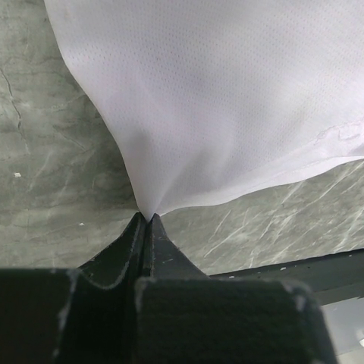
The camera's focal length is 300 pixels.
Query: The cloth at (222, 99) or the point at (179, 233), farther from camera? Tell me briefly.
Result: Looks like the point at (179, 233).
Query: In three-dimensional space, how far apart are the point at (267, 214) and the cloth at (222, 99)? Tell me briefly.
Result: Roughly 4.1 inches in a straight line.
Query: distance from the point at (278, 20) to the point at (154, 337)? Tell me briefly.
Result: About 4.4 inches.
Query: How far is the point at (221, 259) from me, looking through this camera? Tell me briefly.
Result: The point at (221, 259) sits about 8.9 inches away.
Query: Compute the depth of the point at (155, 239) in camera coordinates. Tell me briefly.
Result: Approximately 4.1 inches.
